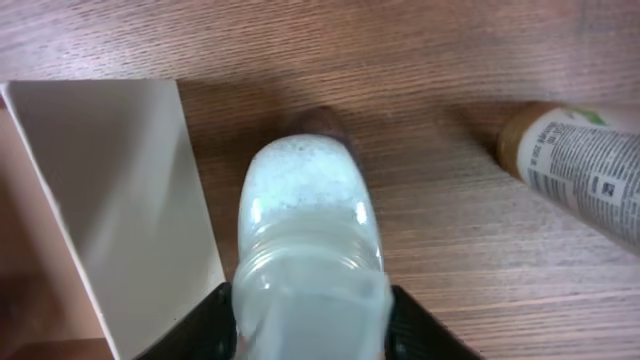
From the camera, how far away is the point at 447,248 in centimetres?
21.3

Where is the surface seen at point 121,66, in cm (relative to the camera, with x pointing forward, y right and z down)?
(19.2, -11.7, -6.7)

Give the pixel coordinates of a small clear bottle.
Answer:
(311, 240)

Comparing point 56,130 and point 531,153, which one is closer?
point 56,130

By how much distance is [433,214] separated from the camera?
0.21 metres

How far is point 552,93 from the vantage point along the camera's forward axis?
181 millimetres

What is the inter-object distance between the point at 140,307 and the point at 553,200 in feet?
0.61

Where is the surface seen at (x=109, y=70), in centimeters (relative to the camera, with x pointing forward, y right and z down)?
(19.3, -12.4, -6.5)

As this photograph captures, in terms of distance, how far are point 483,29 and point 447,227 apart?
0.12m

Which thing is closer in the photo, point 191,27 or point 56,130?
point 56,130

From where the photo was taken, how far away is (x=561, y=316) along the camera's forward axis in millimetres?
223

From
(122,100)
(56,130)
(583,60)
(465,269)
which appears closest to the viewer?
(56,130)

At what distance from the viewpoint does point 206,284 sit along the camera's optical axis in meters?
0.19

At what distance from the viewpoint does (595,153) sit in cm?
12.1

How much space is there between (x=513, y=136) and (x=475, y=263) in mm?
89

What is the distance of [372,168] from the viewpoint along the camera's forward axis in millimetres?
201

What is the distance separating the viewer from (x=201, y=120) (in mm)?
198

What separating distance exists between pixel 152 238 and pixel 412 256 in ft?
0.52
